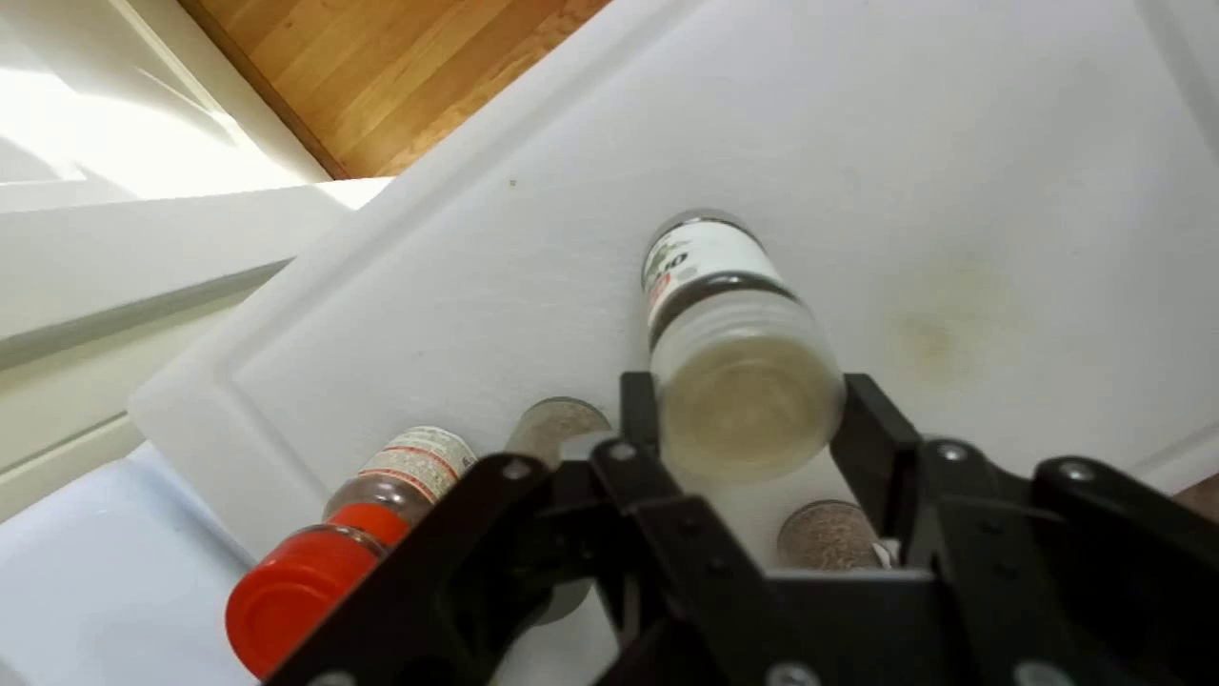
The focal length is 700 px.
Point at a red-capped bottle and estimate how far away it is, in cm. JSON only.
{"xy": [294, 591], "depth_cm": 19.8}
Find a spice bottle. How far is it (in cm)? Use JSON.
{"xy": [709, 256], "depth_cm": 21.0}
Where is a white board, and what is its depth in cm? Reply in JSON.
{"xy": [534, 249], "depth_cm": 28.0}
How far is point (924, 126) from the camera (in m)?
0.26
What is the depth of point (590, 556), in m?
0.12
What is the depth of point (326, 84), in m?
1.24
